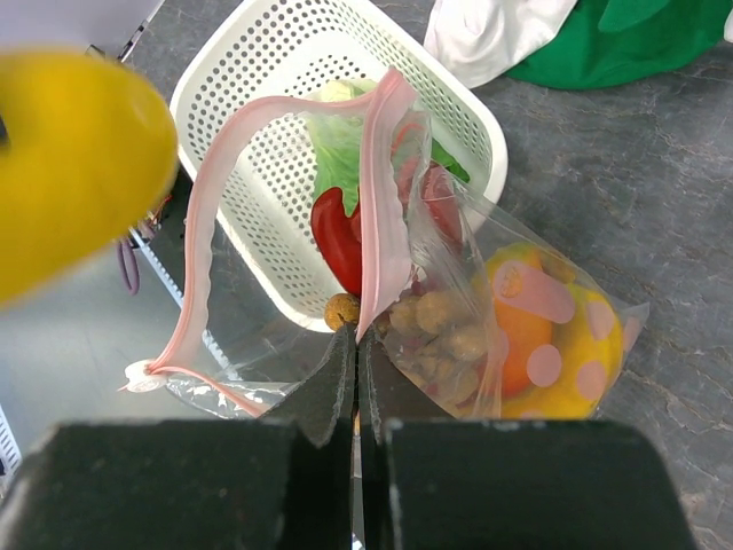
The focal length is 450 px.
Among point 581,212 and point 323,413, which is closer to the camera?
point 323,413

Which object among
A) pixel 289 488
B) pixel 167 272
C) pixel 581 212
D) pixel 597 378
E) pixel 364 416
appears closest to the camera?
pixel 289 488

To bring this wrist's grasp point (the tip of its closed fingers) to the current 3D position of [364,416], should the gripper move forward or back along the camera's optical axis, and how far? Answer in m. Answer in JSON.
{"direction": "back", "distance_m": 0.068}

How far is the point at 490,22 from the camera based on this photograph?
391 mm

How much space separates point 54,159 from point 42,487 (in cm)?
10.6

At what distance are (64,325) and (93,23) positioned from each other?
46.9 cm

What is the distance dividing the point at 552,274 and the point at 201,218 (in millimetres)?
218

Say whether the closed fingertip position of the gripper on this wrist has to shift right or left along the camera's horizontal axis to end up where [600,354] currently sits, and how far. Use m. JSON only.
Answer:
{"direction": "right", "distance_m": 0.155}

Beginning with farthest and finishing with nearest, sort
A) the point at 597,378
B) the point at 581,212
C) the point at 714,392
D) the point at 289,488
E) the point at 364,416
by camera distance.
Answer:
the point at 581,212 > the point at 714,392 > the point at 597,378 > the point at 364,416 > the point at 289,488

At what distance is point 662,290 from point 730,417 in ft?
0.338

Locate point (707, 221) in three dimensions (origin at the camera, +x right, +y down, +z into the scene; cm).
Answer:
(27.5, -4.4, 35.5)

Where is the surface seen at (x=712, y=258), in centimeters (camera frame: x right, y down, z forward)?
(27.5, -1.4, 35.0)

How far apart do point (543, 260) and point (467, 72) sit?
0.713 ft

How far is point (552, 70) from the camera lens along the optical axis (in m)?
0.403

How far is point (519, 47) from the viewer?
16.07 inches

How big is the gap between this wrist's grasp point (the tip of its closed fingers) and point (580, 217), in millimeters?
318

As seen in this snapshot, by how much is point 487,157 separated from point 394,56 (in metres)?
0.141

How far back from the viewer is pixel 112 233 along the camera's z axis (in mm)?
131

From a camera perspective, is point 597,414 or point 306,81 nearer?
point 597,414

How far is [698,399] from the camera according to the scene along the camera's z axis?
340mm

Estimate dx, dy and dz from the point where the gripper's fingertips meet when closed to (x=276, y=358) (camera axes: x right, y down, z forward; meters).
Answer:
(-0.093, 0.068, 0.338)

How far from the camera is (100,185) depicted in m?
0.121

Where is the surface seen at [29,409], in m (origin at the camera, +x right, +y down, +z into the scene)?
(-0.477, 0.189, 0.630)

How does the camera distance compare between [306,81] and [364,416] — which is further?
[306,81]

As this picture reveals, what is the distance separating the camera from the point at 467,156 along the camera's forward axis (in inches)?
16.76

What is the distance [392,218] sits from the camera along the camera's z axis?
152 mm

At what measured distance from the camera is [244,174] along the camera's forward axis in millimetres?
532
